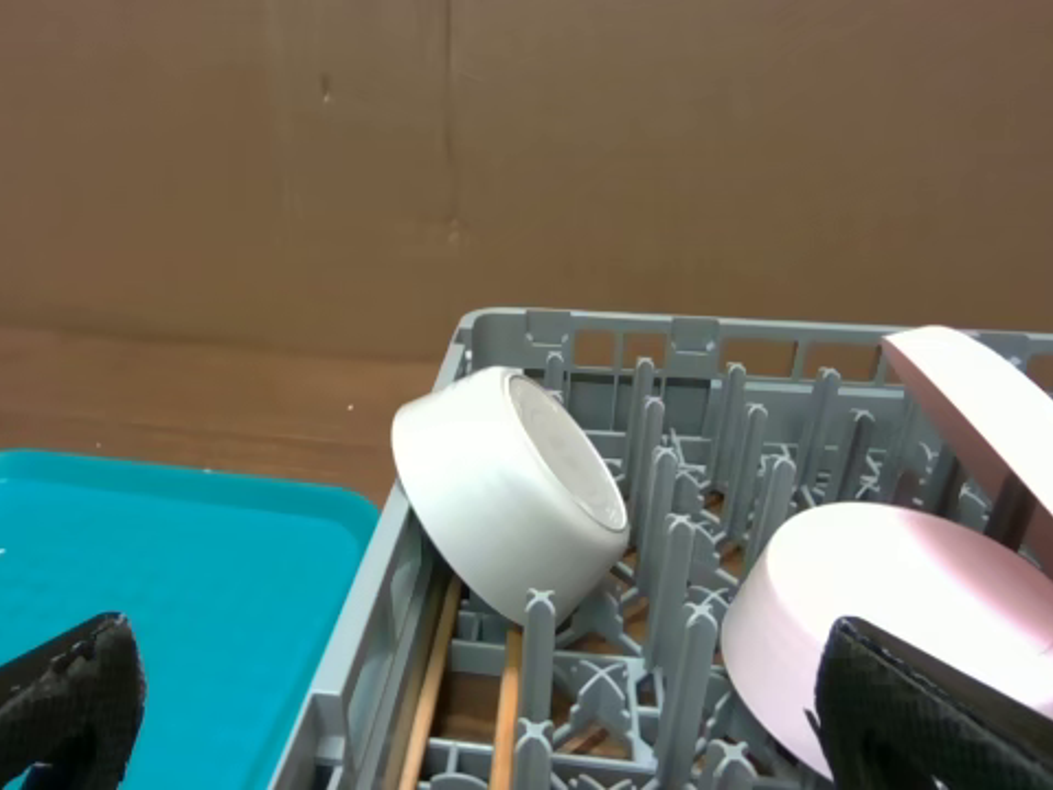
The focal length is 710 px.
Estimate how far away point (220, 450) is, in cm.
50.5
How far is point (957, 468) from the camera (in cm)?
35.5
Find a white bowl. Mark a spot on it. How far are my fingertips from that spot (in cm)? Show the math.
Where the fingertips would meet: at (474, 654), depth ≈ 9.5 cm
White bowl: at (510, 488), depth ≈ 26.7 cm
Forward = object depth - fingertip depth = 26.7 - 9.5 = 17.2 cm
Right of the fingertips ≈ 1.3 cm
Down from the fingertips ≈ 0.1 cm
Straight-line distance = sqrt(forward^2 + right^2 + down^2) = sqrt(17.2^2 + 1.3^2 + 0.1^2) = 17.2 cm
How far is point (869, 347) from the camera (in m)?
0.46
